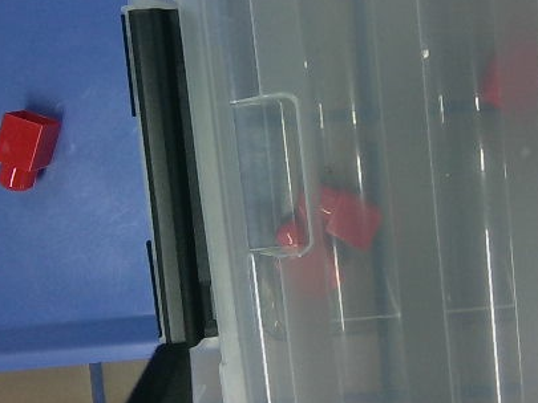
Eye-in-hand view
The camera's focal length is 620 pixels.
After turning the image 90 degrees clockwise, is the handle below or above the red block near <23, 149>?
below

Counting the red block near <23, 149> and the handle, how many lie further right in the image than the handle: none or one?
none

